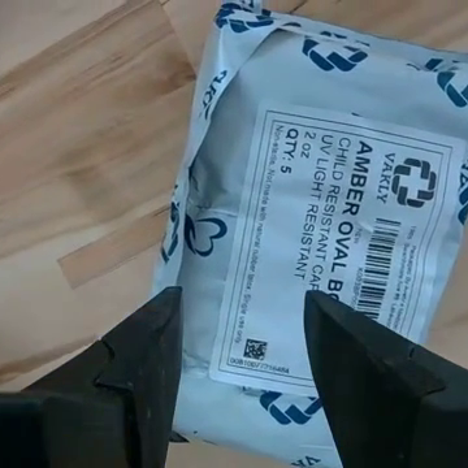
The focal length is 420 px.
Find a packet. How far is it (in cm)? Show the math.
Location: (347, 118)
Edge pixels: (170, 211), (448, 272)
Size in the image = √((448 − 170)² + (272 − 211)²) = 285 px
Physical size ≈ 10.5 cm
Distance from the camera = focal length × physical size / size in the image = 420 × 10.5 / 285 = 15.5 cm
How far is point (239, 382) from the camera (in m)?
0.16
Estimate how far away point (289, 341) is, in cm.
15.3
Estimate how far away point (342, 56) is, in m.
0.14
